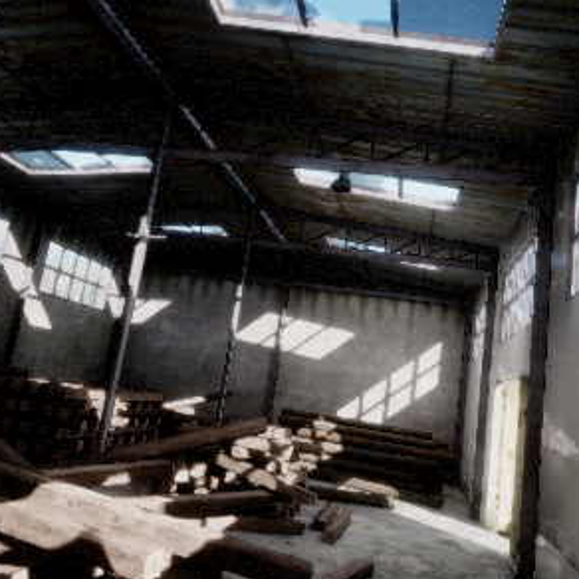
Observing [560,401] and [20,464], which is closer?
[20,464]

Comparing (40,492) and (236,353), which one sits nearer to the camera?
(40,492)

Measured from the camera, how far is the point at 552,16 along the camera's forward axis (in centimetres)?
806

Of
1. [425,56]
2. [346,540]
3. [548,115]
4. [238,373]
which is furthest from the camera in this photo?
[238,373]

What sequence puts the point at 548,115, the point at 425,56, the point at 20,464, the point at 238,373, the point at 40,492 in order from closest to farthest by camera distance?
1. the point at 40,492
2. the point at 20,464
3. the point at 425,56
4. the point at 548,115
5. the point at 238,373

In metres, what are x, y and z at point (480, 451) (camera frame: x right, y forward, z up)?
(5.49, 18.90, -4.57)

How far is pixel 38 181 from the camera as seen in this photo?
66.3 ft

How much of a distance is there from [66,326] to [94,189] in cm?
737

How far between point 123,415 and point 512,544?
10268 millimetres

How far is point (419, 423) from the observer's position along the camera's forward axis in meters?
26.9

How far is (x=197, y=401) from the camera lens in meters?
25.0

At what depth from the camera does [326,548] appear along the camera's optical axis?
12.6 m

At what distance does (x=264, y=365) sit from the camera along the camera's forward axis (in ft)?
93.4

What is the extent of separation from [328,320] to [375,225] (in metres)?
8.57

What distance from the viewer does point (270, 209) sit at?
21.3 m

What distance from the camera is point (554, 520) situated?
984cm

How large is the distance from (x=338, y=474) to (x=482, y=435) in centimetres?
503

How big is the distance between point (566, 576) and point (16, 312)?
1911 centimetres

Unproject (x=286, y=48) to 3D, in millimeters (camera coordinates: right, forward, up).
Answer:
(-59, 10534, 4140)

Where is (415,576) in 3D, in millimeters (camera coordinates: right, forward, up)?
(2183, 11622, -4954)

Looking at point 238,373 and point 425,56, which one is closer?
point 425,56

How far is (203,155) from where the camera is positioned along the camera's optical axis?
522 inches

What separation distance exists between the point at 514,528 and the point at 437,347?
13.4m
